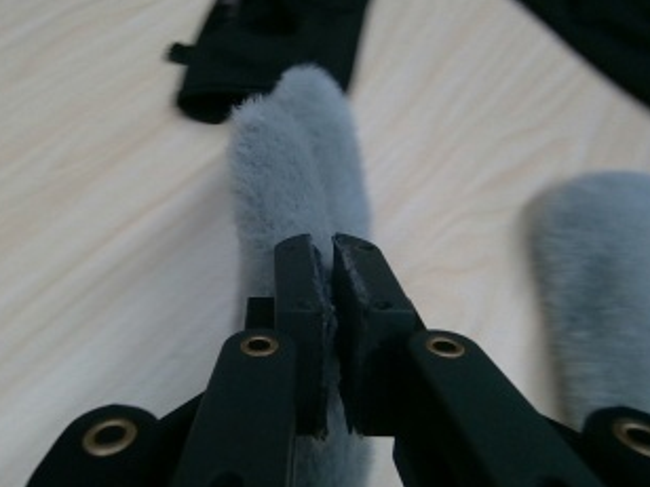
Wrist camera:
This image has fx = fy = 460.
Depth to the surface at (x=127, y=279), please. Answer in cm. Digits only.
19.1
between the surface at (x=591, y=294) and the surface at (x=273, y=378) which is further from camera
surface at (x=591, y=294)
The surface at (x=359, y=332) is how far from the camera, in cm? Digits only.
8.2
